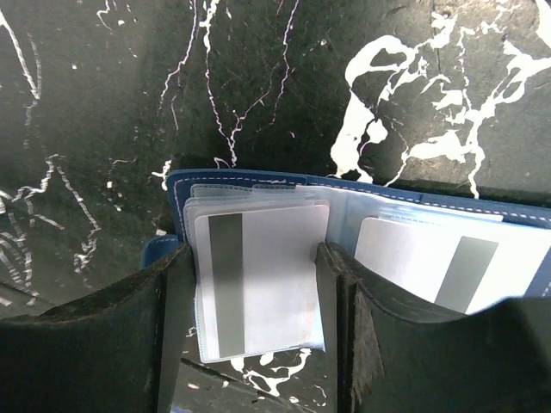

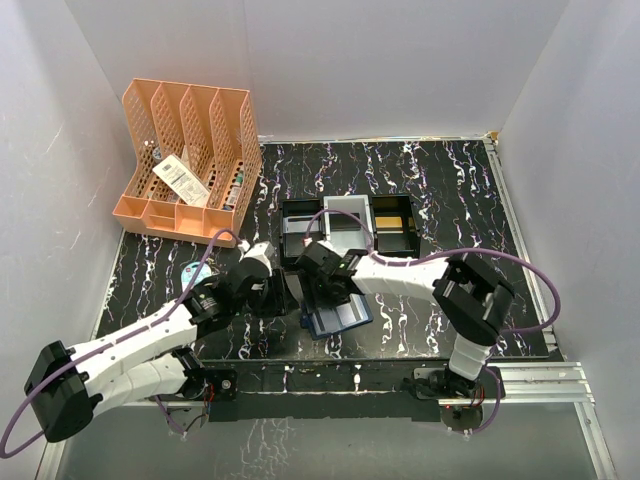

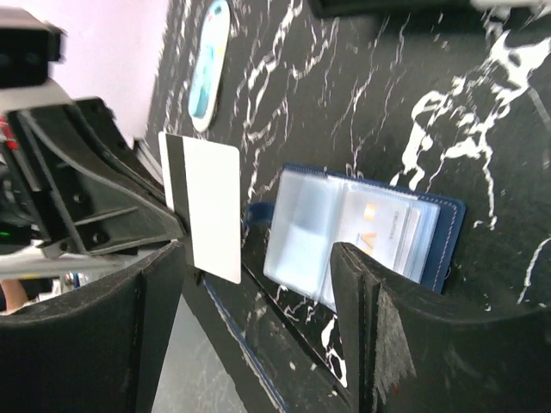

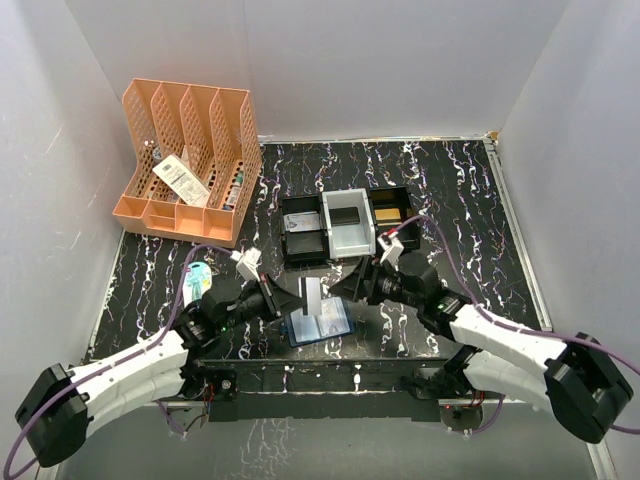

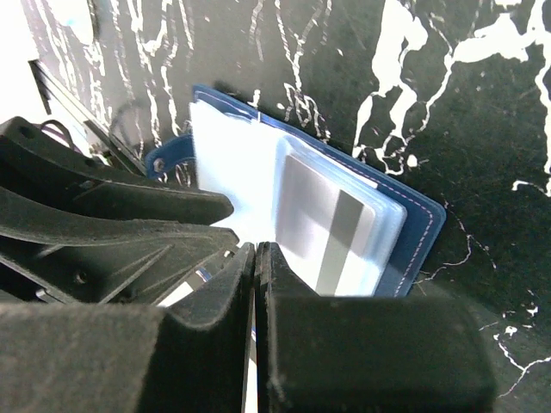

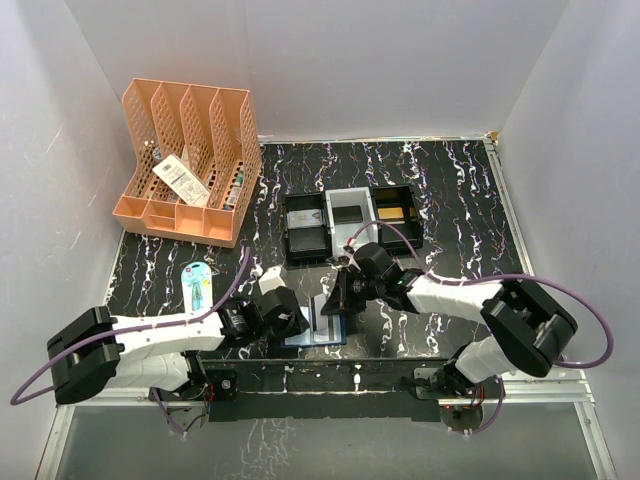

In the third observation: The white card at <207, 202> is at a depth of 18.9 cm.
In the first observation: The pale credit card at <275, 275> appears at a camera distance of 14.6 cm.
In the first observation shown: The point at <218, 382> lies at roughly 23.5 cm from the camera.
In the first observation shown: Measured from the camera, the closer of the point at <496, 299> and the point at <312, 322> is the point at <496, 299>.
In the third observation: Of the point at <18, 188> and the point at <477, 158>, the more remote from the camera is the point at <18, 188>.
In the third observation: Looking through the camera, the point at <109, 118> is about 23.7 cm away.
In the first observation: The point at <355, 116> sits 12.1 cm from the camera.
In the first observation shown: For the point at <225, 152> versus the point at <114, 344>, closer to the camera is the point at <114, 344>.
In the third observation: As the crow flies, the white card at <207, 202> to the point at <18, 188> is 15.4 cm.
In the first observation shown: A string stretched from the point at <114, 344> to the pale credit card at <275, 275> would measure 8.8 cm.
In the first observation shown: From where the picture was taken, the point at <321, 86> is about 11.8 cm away.
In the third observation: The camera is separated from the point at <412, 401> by 7.3 cm.
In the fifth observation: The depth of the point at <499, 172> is 10.7 cm.
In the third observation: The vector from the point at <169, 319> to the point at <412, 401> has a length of 8.5 cm.
